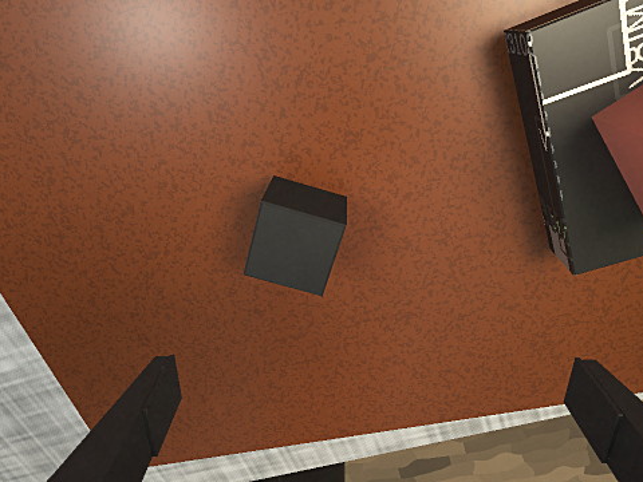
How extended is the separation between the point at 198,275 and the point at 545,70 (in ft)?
0.659

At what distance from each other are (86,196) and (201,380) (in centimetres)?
13.6

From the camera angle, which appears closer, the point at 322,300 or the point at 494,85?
the point at 494,85

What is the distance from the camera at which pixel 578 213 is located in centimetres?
20.6

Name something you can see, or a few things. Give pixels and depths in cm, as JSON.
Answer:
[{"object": "block", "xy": [296, 236], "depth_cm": 20.8}, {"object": "box", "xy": [583, 82], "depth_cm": 18.2}]

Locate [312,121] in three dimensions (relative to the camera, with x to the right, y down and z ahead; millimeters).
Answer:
(-4, -59, 225)

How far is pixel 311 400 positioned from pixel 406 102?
0.197 metres

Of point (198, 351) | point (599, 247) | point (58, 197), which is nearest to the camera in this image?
point (599, 247)

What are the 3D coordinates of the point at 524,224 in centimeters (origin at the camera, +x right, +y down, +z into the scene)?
(10.7, -0.9, 24.2)

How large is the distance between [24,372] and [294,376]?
182 mm

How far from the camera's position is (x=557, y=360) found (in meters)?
0.278

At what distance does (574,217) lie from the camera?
207 millimetres

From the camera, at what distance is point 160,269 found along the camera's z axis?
266 mm

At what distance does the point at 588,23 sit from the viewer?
0.569 ft

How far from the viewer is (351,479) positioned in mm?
1667

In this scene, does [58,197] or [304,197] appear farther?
[58,197]

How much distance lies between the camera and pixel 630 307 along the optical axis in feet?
0.851

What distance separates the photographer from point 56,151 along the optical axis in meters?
0.239
